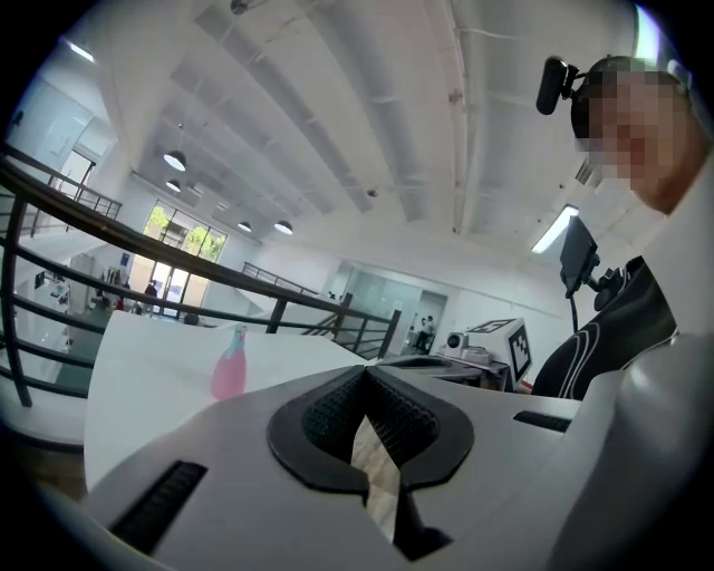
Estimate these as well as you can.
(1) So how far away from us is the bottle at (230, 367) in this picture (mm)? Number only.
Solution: 307
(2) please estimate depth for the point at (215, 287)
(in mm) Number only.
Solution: 5752
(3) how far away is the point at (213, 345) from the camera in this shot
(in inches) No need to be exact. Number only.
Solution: 22
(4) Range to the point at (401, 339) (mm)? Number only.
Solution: 5791
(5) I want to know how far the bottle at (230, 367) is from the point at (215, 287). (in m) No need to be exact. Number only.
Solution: 7.87
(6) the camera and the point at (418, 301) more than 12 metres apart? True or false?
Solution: False
